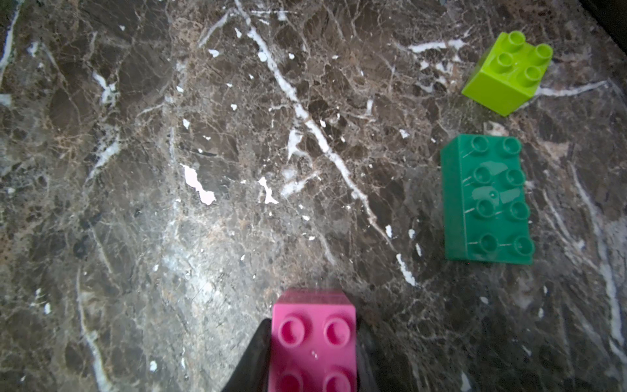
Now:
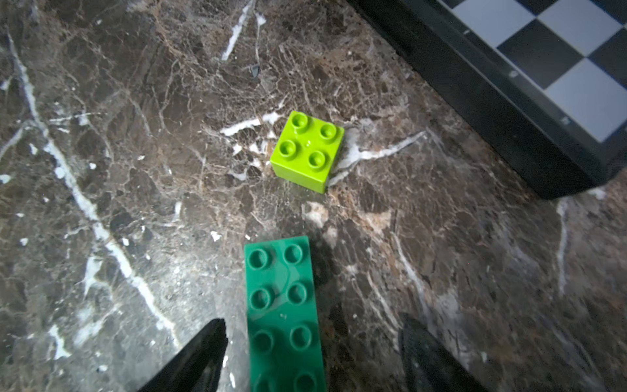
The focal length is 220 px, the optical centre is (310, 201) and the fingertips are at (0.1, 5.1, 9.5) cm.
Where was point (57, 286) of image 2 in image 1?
[264, 148]
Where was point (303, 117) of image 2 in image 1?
[518, 36]
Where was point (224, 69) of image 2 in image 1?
out of view
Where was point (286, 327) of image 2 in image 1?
[500, 202]
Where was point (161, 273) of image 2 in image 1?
[355, 155]
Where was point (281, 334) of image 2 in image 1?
[495, 207]
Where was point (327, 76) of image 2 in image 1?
[512, 16]
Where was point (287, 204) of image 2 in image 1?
[470, 119]
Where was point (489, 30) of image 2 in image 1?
out of view
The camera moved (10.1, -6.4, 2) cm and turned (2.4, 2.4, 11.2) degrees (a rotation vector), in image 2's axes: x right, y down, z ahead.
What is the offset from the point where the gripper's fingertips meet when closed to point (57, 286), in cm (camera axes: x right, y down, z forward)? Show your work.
In image 1: (264, 148)
Lens distortion: small
Without the rotation = (264, 148) rotated by (-2.4, -2.4, -11.2) degrees = (246, 168)
Shift in x = 246 - 57 = 189 px
Pixels from centre = 246 - 310 = -64 px
Depth = (focal length * move right - pixels from centre * move ahead) / shift = (220 * 10.1 - (-64) * 2) / 189 = (2222 - (-128)) / 189 = 2350 / 189 = 12.4 cm
Right of the camera: about -14.3 cm
Down from the camera: about 4.5 cm
From the fingertips = (right, down, depth) - fingertips = (-14.3, 4.5, 12.4) - (0.1, 5.1, 9.5) = (-14.4, -0.6, 2.9) cm
Between the fingers? no
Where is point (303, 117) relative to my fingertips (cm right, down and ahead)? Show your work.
In image 1: (518, 36)
Lens distortion: small
Without the rotation = (518, 36) rotated by (-2.4, -2.4, -11.2) degrees = (463, 22)
Shift in x = 463 - 303 = 160 px
Pixels from centre = 463 - 310 = 153 px
Depth = (focal length * move right - pixels from centre * move ahead) / shift = (220 * 10.1 - 153 * 2) / 160 = (2222 - 306) / 160 = 1916 / 160 = 12.0 cm
Right of the camera: about -0.4 cm
Down from the camera: about -4.2 cm
From the fingertips = (right, down, depth) - fingertips = (-0.4, -4.2, 12.0) - (0.1, 5.1, 9.5) = (-0.5, -9.3, 2.5) cm
Between the fingers? no
